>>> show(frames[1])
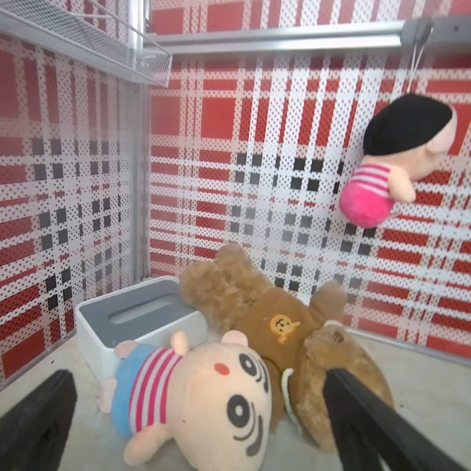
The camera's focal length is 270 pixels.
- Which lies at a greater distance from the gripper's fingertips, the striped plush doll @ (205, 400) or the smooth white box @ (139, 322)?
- the smooth white box
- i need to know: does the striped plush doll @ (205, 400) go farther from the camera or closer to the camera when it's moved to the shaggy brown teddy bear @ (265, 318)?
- farther
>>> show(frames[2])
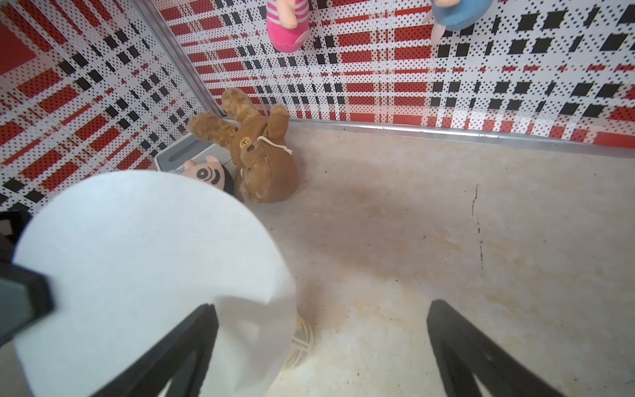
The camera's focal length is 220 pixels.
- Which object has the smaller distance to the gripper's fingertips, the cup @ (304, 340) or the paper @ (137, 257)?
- the paper
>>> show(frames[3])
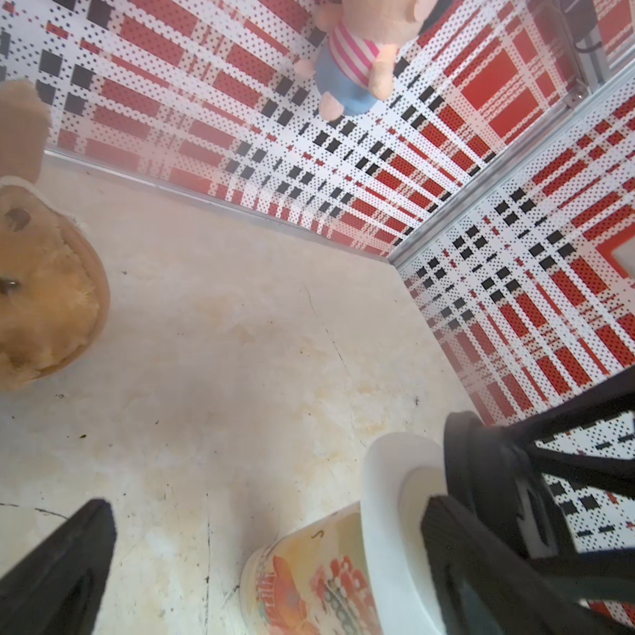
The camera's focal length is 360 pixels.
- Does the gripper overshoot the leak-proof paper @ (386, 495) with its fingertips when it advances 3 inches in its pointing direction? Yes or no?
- yes
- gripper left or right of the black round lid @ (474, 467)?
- left
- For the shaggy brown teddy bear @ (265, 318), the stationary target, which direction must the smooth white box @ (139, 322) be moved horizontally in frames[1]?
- right
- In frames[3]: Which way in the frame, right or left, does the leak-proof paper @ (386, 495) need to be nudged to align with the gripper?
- left
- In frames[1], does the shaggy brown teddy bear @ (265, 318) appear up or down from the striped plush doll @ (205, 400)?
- up
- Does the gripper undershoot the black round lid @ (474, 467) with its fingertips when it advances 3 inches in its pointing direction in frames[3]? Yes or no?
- no
